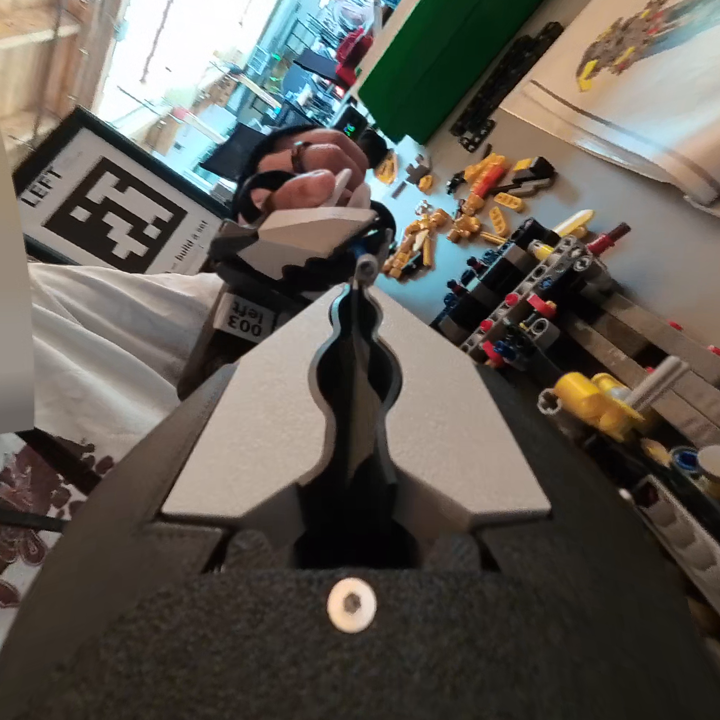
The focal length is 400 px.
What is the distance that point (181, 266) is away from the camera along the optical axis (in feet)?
2.236

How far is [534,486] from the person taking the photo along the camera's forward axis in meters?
0.070

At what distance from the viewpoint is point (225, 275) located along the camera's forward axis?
253 mm

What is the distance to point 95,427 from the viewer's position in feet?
1.176

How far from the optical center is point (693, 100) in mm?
163

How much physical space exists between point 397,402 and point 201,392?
4.3 centimetres

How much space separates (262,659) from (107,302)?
46.5 cm

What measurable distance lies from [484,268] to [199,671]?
8.01 inches

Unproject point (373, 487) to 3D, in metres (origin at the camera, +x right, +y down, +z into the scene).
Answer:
(0.007, 0.068, 0.224)

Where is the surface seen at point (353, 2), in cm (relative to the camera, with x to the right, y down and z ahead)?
(-4.9, -267.2, 276.9)

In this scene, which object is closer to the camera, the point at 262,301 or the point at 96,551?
the point at 96,551

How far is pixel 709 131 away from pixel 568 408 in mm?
138

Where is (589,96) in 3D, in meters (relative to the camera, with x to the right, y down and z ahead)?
(0.146, -0.168, 0.241)

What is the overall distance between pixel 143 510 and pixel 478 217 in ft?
0.955

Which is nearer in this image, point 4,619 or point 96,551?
point 96,551

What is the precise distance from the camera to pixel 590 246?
6.59 inches

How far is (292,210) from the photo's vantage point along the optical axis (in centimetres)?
17.4

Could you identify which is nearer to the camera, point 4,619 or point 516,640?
point 516,640

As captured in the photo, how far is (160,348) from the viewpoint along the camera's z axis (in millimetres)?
447

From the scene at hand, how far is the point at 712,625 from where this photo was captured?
0.265ft
